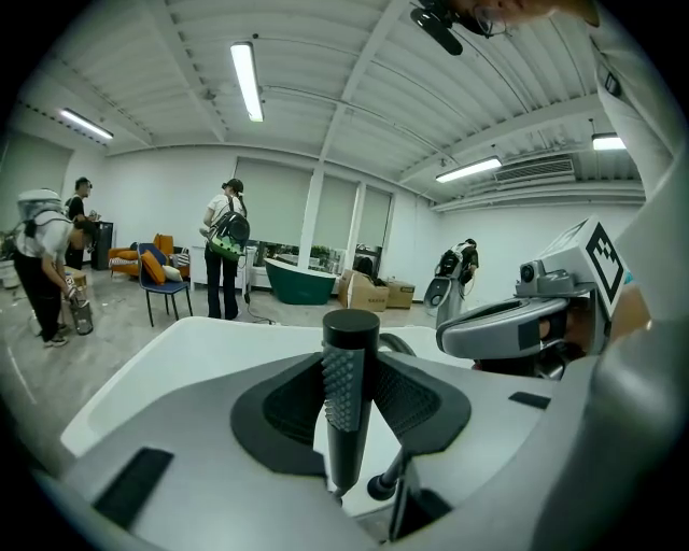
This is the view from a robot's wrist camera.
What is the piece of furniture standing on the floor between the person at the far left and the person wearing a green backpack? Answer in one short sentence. It is a blue chair with an orange cushion on it.
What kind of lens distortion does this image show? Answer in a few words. Strong fisheye distortion with dark corners
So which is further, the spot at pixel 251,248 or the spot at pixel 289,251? The spot at pixel 289,251 is more distant.
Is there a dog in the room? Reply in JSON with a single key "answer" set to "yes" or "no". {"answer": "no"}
